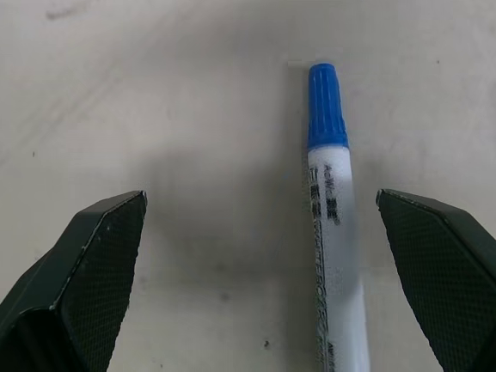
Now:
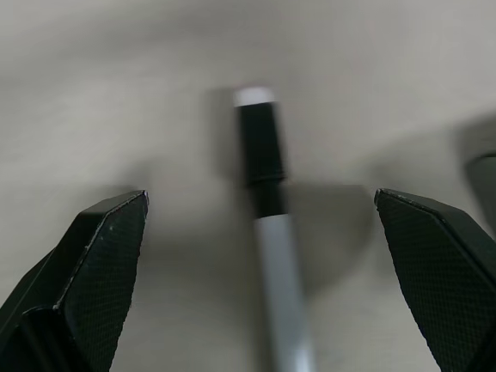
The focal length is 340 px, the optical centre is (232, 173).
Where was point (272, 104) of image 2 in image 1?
moved
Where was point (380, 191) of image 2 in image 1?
on the gripper
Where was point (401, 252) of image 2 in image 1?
on the gripper
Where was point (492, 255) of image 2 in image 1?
on the gripper
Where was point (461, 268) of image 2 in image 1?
on the gripper
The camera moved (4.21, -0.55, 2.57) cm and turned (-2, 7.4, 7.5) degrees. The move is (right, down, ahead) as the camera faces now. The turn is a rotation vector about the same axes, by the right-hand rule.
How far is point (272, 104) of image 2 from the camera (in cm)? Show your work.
Same point in image 1: it moved, so can't triangulate
Estimated depth ≈ 10.2 cm
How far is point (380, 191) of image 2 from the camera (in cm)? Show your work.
Same point in image 1: it moves with the camera, so can't triangulate
Estimated depth ≈ 9.0 cm
